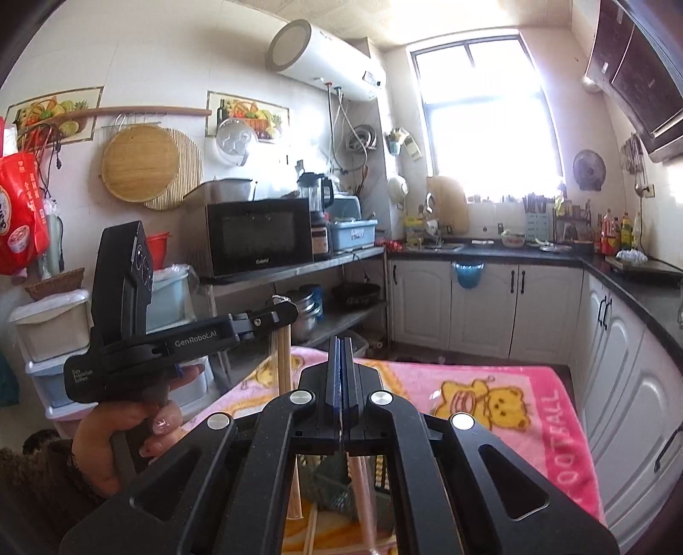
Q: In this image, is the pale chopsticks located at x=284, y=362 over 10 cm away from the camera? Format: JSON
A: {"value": true}
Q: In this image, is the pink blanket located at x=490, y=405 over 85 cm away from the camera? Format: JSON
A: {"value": false}
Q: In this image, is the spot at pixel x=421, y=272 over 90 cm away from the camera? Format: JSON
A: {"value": true}
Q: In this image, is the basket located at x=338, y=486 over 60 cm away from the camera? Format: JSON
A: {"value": false}
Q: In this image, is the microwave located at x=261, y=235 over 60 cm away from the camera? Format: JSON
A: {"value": true}
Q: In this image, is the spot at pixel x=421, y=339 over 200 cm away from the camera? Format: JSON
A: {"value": false}
